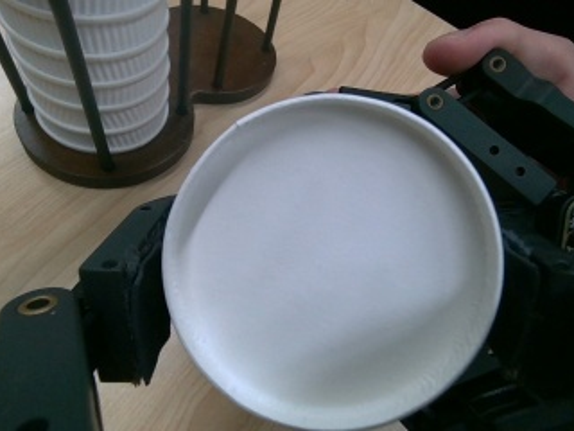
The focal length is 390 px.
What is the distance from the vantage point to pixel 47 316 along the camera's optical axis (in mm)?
62

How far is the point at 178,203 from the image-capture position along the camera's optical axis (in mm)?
76

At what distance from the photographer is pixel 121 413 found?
0.553 feet

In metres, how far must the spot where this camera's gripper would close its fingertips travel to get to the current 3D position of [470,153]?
0.055

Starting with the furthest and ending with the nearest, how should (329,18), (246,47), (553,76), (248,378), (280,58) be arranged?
(329,18) → (280,58) → (246,47) → (553,76) → (248,378)

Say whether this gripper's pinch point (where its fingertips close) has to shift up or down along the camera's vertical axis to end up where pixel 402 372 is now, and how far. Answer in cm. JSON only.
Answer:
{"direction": "down", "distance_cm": 2.8}

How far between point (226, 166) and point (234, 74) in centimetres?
23.4

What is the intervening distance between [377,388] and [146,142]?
0.677 ft

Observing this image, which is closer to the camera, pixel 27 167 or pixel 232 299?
pixel 232 299

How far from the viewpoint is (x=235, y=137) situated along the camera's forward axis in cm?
7.5

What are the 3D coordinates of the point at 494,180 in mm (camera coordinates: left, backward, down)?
(-63, -121, -11)

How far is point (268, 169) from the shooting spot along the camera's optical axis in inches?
3.04

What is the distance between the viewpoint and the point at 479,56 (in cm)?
12.2

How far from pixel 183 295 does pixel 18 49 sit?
171 mm

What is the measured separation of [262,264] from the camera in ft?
0.257

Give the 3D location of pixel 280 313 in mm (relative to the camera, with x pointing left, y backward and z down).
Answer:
(1, -78, 19)

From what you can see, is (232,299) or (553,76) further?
(553,76)

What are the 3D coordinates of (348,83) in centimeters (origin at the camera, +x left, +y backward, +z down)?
(-5.3, -33.5, -11.3)

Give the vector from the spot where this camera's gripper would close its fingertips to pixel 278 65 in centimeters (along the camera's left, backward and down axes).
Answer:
(1.3, -21.4, -12.8)

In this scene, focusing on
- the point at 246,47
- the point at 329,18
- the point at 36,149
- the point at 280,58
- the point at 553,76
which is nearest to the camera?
the point at 553,76

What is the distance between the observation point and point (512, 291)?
7.9cm

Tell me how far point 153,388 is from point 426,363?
145 mm

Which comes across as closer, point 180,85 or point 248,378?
point 248,378

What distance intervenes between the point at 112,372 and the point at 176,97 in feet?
0.718

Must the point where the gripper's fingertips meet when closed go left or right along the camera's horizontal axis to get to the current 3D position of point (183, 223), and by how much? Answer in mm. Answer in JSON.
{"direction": "left", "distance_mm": 26}

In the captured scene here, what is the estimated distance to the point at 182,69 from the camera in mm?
228

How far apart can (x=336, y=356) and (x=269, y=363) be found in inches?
0.51
